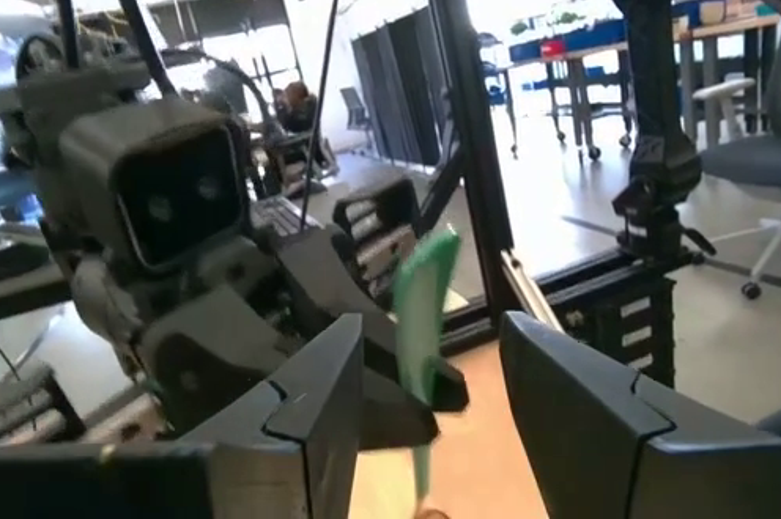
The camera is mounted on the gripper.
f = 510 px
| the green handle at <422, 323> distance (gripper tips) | 2 mm |
